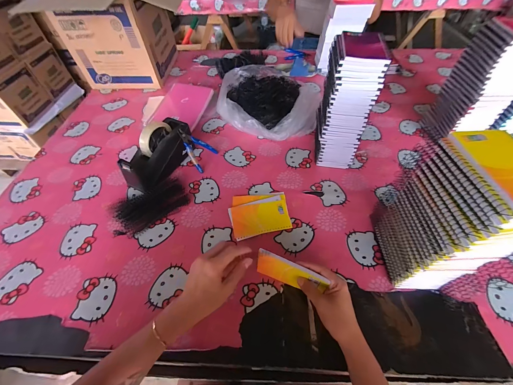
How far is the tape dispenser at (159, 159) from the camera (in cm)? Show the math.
Endpoints: (182, 121), (129, 186)
True span ≈ 22.0 cm
Apparent span = √((182 − 129)² + (186 − 121)²) = 84 px
Focal length ≈ 230 px
Depth = focal length × true span ÷ apparent span = 230 × 22.0 ÷ 84 = 60.2 cm
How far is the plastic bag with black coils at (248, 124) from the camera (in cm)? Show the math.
Endpoints: (216, 102), (320, 102)
True span ≈ 34.8 cm
Apparent span = 320 − 216 = 104 px
Depth = focal length × true span ÷ apparent span = 230 × 34.8 ÷ 104 = 77.0 cm
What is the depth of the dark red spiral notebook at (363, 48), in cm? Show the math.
Endpoints: (343, 43), (390, 51)
True span ≈ 9.4 cm
Apparent span = √((390 − 343)² + (51 − 43)²) = 48 px
Depth = focal length × true span ÷ apparent span = 230 × 9.4 ÷ 48 = 45.0 cm
